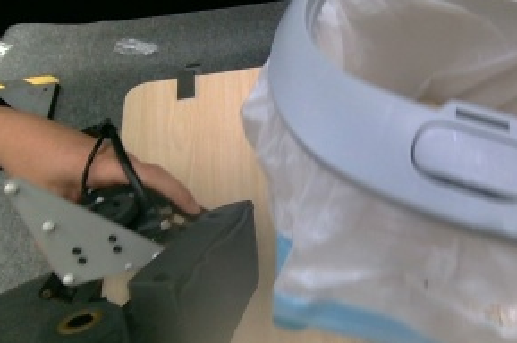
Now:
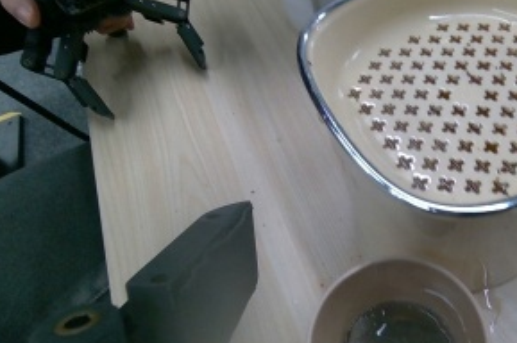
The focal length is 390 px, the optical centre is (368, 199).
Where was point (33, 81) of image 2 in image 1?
[78, 48]
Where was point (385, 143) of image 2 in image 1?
out of view
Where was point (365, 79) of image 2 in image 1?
out of view
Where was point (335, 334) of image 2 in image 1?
out of view
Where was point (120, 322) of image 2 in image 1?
on the gripper
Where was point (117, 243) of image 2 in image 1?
out of view
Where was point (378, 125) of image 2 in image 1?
out of view
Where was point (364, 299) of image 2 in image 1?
out of view
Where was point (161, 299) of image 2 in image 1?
on the gripper
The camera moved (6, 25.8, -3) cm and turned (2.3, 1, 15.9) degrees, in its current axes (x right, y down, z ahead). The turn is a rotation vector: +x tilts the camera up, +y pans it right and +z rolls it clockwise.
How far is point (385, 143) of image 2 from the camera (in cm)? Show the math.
Same point in image 1: out of view, so can't triangulate
Depth by eye ~ 17.9 cm
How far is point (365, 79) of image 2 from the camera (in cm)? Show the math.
Same point in image 1: out of view, so can't triangulate
Depth by eye ~ 20.5 cm
